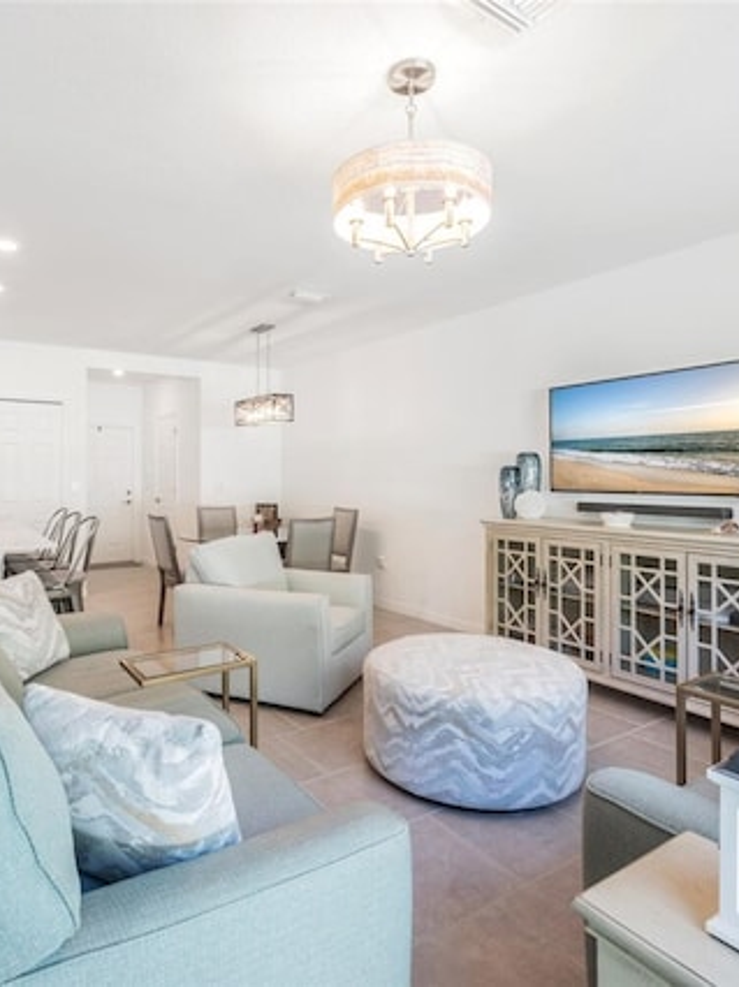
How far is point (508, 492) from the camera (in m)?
4.188
